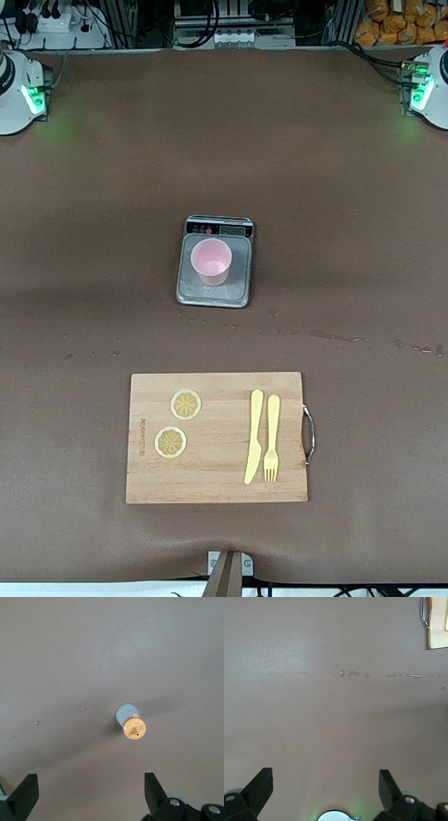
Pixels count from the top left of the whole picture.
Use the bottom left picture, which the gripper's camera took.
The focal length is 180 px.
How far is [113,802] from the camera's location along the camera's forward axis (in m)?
0.646

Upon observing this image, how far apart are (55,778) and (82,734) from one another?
0.190 m

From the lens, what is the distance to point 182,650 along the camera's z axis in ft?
1.823

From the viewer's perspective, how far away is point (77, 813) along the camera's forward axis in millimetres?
648

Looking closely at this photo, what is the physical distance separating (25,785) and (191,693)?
0.563 metres

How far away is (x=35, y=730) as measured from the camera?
1.923 ft

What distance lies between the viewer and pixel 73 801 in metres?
0.639

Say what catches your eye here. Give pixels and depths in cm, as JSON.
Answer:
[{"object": "sauce", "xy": [133, 725], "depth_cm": 42.6}]

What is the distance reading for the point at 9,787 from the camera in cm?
61.9

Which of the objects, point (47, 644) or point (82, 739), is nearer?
point (47, 644)

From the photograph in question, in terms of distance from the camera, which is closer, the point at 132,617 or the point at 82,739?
the point at 132,617

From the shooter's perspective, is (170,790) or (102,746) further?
(170,790)

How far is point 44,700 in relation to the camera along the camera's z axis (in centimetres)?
56.8

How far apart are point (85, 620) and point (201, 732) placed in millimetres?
509

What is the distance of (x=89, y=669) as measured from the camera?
0.556 metres

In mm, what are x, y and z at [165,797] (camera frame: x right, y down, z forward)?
(35, 57, 117)

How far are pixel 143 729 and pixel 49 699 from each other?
31.8cm

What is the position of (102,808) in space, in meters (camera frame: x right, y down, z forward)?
(-0.035, 0.362, 0.649)
